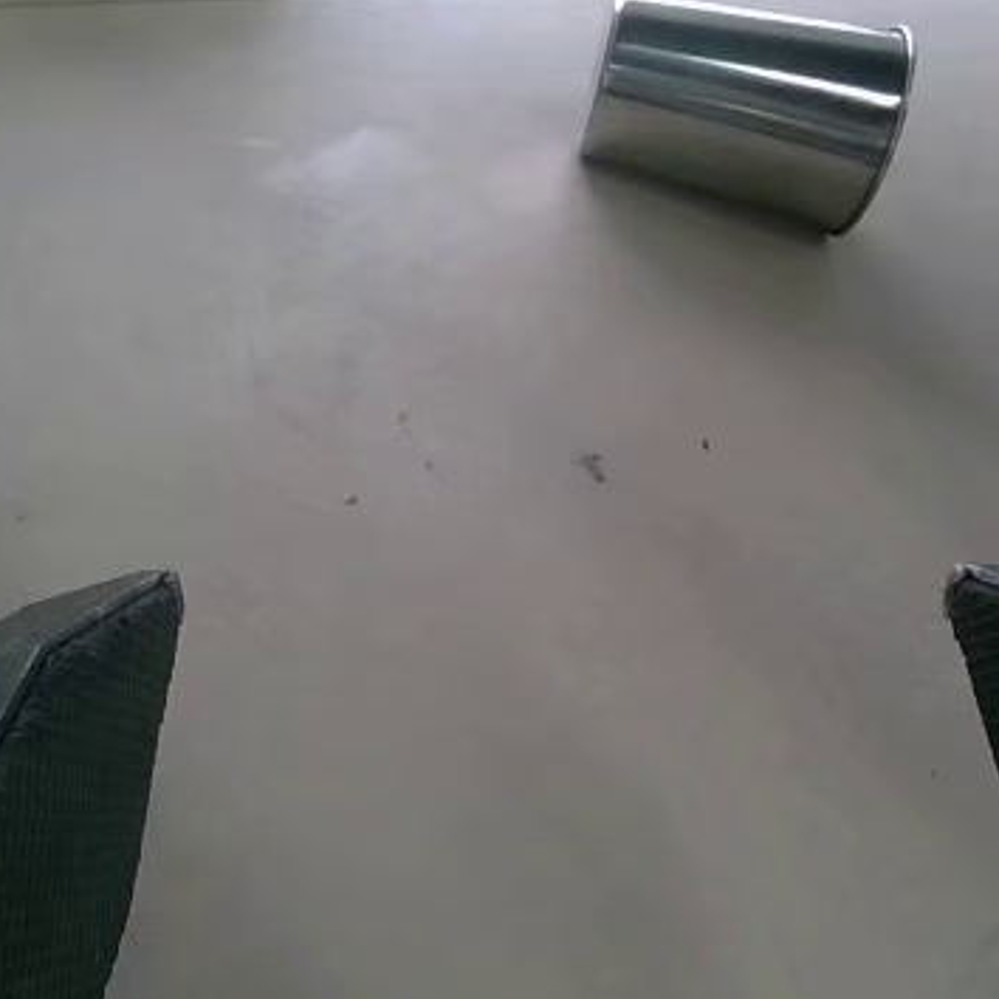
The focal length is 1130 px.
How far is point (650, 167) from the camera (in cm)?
29.7
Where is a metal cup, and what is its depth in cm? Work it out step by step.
Pixel: (769, 108)
Edge pixels: (599, 71), (896, 137)
Size in pixels = sqrt((896 - 599)^2 + (137 - 71)^2) = 304 px
True size ≈ 7.8 cm
Distance = focal length * true size / size in pixels = 1130 * 7.8 / 304 = 29.0 cm
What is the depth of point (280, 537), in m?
0.17
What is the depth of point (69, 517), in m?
0.16
